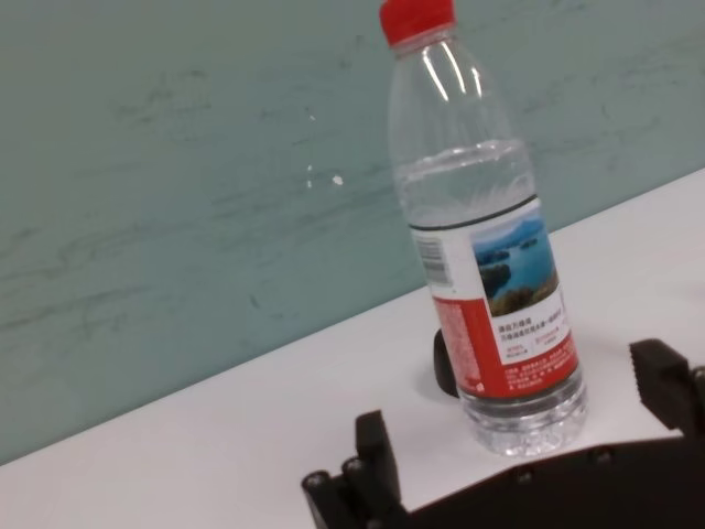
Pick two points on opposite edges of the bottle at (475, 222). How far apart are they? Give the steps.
True span ≈ 5.9 cm
Endpoints: (415, 241), (538, 204)
Apparent span = sqrt((538 - 415)^2 + (241 - 204)^2) = 128 px
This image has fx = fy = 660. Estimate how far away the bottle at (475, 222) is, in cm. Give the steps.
Distance = focal length * true span / apparent span = 660 * 5.9 / 128 = 30.4 cm
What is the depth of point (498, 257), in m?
0.297
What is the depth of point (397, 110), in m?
0.307
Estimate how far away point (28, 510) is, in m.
0.438
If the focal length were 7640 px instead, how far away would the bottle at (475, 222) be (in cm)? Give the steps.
Distance = focal length * true span / apparent span = 7640 * 5.9 / 128 = 352.2 cm
